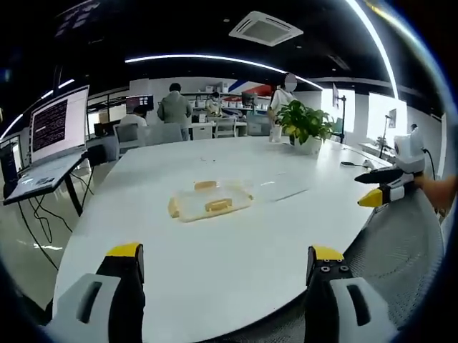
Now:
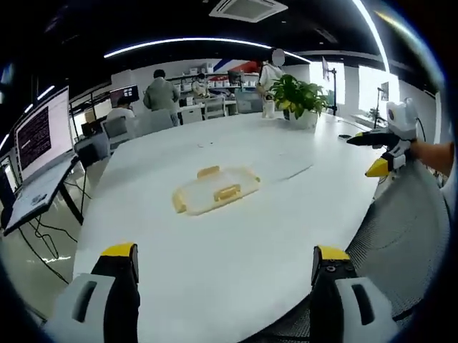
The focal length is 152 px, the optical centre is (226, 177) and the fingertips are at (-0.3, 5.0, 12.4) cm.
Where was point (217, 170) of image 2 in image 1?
[214, 185]
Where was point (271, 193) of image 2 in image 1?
[262, 210]
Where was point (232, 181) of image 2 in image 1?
[225, 195]
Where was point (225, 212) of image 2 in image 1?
[216, 223]
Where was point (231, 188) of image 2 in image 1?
[222, 201]
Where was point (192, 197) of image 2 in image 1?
[186, 205]
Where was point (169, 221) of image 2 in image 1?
[163, 224]
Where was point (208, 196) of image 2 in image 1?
[201, 207]
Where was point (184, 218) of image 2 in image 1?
[176, 223]
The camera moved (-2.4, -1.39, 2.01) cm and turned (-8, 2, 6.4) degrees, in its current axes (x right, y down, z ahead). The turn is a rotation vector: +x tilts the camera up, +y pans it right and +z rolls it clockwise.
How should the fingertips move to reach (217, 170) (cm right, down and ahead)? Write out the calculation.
In image 1: (214, 185)
Lens distortion: small
With the camera's turn undone = (214, 185) rotated by (8, -2, -6.4) degrees = (208, 165)
Disparity in x = 208 - 217 = -9 px, too small to triangulate
Estimated depth: about 38.3 cm
Right of the camera = (x - centre x) * depth / focal length = (217 - 226) * 38.3 / 152 = -2.3 cm
Down from the camera = (y - centre y) * depth / focal length = (170 - 177) * 38.3 / 152 = -1.8 cm
Offset = (right, down, depth) - fingertips = (-2.3, -1.8, 38.3) - (-0.3, 5.0, 12.4) = (-2.0, -6.8, 25.9) cm
Would the fingertips close on that exact spot? no
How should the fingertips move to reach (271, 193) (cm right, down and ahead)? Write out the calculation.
In image 1: (262, 210)
Lens distortion: small
With the camera's turn undone = (262, 210) rotated by (8, -2, -6.4) degrees = (258, 184)
Disparity in x = 258 - 271 = -13 px
Pixels from centre = 258 - 226 = 32 px
Depth = (focal length * move right - pixels from centre * move ahead) / disparity = (152 * (-2.4) - 32 * 2.01) / (-13) = (-364.8 - 64.32) / (-13) = -429.12 / (-13) = 33.0 cm
Right of the camera: about 10.1 cm
Down from the camera: about 3.6 cm
Offset = (right, down, depth) - fingertips = (10.1, 3.6, 33.0) - (-0.3, 5.0, 12.4) = (10.4, -1.4, 20.6) cm
Would the fingertips close on that exact spot? no
